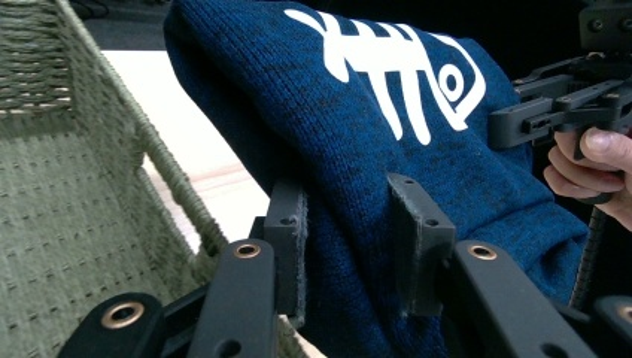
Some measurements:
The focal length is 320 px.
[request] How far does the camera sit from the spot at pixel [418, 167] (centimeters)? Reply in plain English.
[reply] The spot at pixel [418, 167] sits 13cm from the camera.
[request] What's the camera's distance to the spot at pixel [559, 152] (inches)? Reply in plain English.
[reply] The spot at pixel [559, 152] lies at roughly 10in from the camera.
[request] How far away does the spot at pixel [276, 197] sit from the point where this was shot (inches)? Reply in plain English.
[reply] Relative to the camera, the spot at pixel [276, 197] sits at a depth of 3in.
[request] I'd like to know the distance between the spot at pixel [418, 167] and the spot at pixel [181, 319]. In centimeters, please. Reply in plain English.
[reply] The distance from the spot at pixel [418, 167] to the spot at pixel [181, 319] is 10cm.
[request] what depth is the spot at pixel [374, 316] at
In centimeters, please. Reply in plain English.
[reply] The spot at pixel [374, 316] is at a depth of 9cm.
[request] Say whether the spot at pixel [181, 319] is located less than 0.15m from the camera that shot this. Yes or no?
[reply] yes
